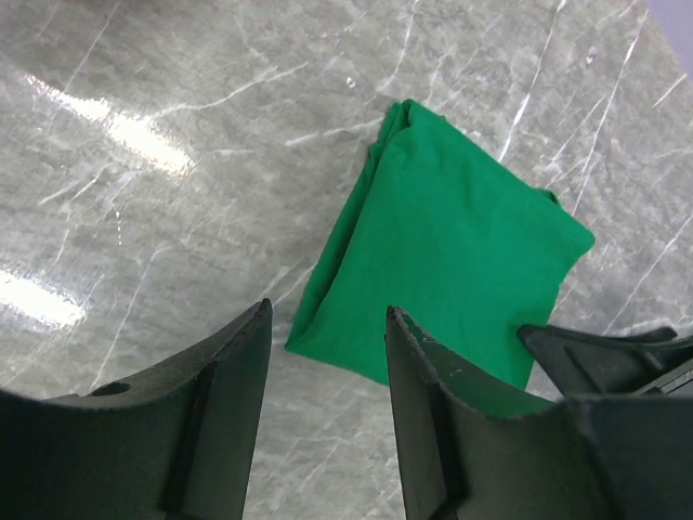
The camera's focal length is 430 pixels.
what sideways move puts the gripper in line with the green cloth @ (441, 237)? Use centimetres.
Roughly 8.0 centimetres to the right.
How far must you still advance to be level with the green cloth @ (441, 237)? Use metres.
That'd be 0.149 metres.
